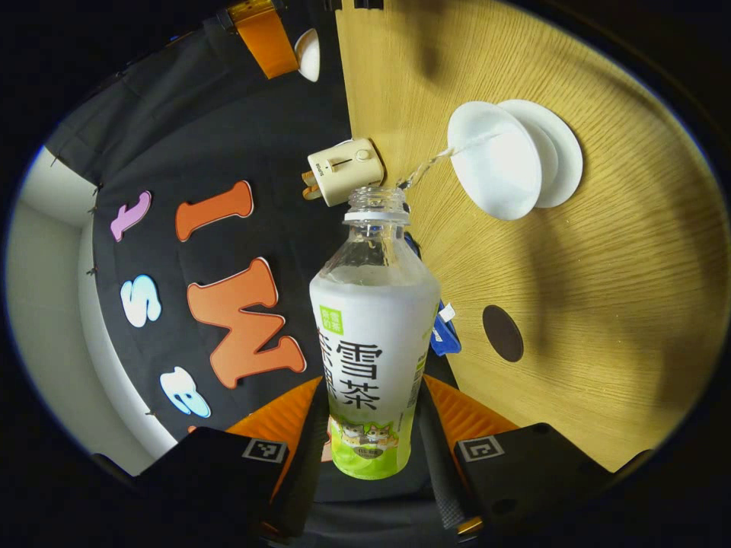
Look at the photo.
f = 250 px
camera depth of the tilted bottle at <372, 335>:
8.5 centimetres.
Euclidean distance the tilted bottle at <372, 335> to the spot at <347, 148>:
56.3 centimetres.
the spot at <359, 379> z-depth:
9.2 centimetres.
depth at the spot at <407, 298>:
8.3 centimetres.
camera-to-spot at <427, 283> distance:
9.1 centimetres.
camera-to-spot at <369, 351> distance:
8.7 centimetres.
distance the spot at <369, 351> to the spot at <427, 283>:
3.6 centimetres.
